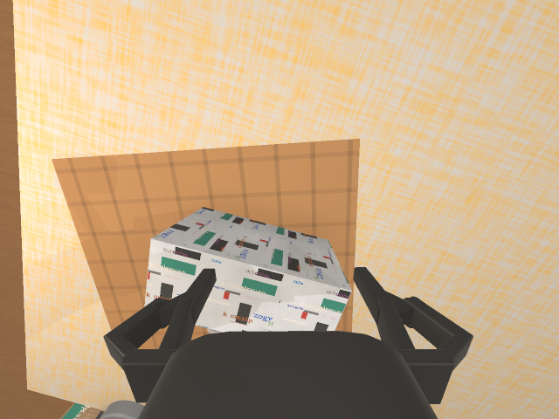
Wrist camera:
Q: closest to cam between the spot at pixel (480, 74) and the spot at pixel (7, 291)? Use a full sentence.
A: Of the spot at pixel (480, 74) and the spot at pixel (7, 291), the camera is closer to the spot at pixel (480, 74).
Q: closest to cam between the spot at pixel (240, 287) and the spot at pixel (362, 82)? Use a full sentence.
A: Of the spot at pixel (240, 287) and the spot at pixel (362, 82), the camera is closer to the spot at pixel (240, 287).
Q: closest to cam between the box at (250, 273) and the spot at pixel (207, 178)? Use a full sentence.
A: Of the box at (250, 273) and the spot at pixel (207, 178), the camera is closer to the box at (250, 273).
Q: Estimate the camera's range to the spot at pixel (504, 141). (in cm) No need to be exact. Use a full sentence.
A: In this image, the depth of the spot at pixel (504, 141) is roughly 21 cm.
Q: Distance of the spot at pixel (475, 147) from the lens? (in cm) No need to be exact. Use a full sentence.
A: The picture puts the spot at pixel (475, 147) at a depth of 21 cm.
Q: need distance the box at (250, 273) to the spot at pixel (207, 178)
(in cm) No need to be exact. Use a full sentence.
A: The segment joining the box at (250, 273) and the spot at pixel (207, 178) has a length of 13 cm.
